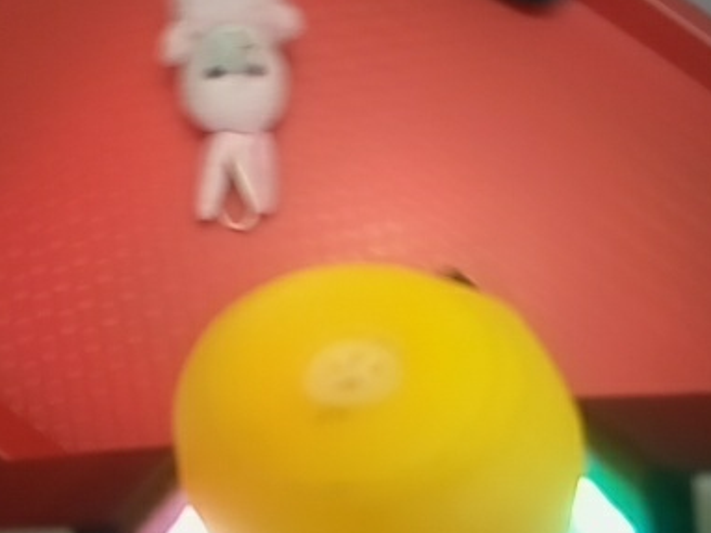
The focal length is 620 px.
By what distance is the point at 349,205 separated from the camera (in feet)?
0.788

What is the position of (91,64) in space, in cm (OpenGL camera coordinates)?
(-10.4, 8.0, -24.1)

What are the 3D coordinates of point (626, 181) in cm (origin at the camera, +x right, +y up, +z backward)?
(11.4, 3.6, -25.1)

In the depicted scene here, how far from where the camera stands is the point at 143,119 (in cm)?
24.0

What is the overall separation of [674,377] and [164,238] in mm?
210

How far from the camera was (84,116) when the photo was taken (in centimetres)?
23.8

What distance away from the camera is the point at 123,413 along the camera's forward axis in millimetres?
223

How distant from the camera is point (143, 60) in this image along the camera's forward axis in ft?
0.798

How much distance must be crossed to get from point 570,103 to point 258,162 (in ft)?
0.436

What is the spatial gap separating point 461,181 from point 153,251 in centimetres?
12.3

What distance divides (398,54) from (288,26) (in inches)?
1.80

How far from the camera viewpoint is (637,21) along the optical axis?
0.849ft

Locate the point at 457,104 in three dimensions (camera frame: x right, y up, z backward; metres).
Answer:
(0.042, 0.066, -0.250)

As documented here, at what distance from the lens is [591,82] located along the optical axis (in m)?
0.257

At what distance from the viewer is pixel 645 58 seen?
262mm

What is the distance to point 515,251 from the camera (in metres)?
0.243

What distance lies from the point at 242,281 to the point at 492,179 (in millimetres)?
107

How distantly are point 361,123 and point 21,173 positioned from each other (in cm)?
13.2
